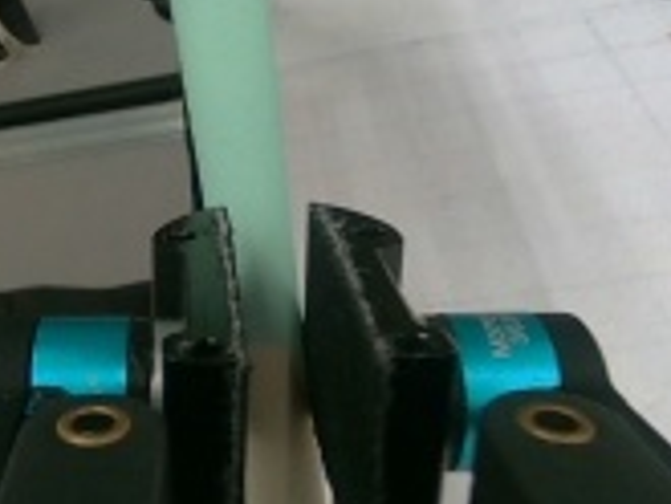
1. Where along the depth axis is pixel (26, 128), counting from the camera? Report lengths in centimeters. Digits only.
138.7
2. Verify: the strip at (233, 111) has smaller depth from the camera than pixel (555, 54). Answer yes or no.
yes
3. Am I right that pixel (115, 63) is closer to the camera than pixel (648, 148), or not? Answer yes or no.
no
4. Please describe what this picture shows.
A black gripper with bright blue bands has its two jaws on either side of a pale green and beige pole, above a light-coloured floor.
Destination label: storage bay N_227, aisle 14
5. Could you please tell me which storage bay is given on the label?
The storage bay on the label is N_227.
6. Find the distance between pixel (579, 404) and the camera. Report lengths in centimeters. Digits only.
7.4
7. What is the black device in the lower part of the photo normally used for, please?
It is normally used for grasping and holding things.
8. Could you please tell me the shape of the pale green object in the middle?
It is long and straight with a rounded surface, like a cylinder.
